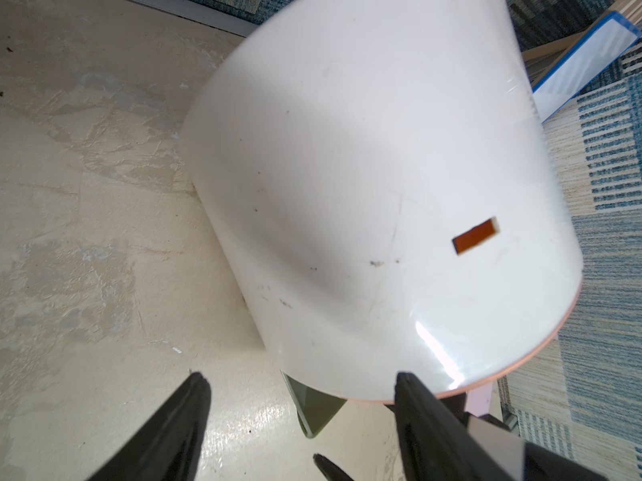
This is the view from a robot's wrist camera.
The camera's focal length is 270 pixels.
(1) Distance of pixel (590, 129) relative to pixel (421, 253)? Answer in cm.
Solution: About 65.8 cm
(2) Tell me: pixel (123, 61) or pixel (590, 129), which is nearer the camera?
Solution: Pixel (123, 61)
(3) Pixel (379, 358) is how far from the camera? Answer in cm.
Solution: About 12.6 cm
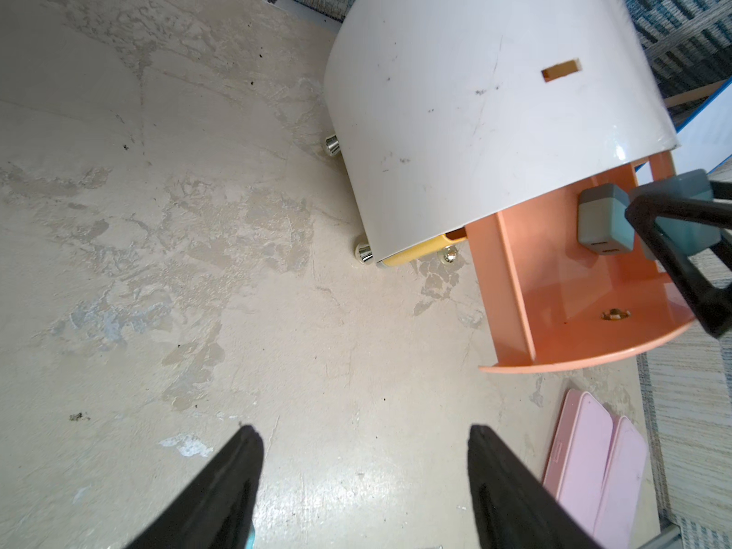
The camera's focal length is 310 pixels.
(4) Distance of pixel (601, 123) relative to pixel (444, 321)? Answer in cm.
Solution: About 27.7 cm
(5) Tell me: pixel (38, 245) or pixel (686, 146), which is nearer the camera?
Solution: Pixel (38, 245)
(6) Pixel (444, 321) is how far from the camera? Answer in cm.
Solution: About 40.4 cm
